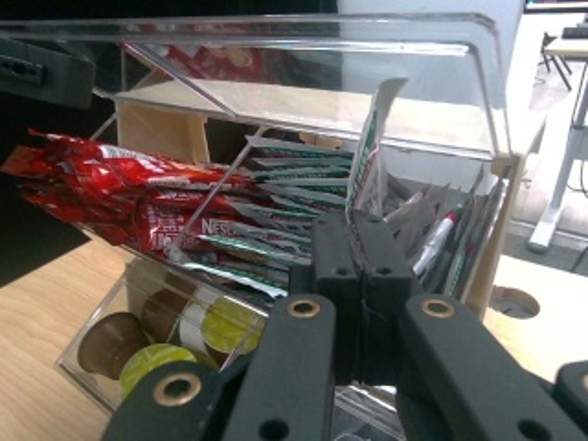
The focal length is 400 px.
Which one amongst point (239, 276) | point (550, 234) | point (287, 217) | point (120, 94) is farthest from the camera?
point (550, 234)

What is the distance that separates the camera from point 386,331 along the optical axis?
0.078 metres

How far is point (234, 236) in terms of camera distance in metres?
0.207

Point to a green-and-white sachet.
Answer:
[373,149]

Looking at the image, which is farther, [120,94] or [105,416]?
[105,416]

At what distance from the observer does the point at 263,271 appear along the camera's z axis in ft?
0.615

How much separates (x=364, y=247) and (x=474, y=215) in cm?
8.8

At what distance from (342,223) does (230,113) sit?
5.94 inches

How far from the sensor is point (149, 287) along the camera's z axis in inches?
13.32

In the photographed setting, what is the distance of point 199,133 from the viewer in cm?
34.6

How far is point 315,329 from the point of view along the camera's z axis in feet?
0.208

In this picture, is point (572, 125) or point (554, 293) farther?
point (572, 125)

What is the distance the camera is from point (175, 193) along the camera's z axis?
0.634 ft

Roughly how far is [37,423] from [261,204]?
1.006 feet

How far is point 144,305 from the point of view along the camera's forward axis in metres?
0.337

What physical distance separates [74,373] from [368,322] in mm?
294

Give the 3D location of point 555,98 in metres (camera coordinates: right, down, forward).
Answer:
(1.993, -0.930, 2.930)

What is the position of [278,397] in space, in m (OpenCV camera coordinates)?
(-0.002, 0.022, 0.050)
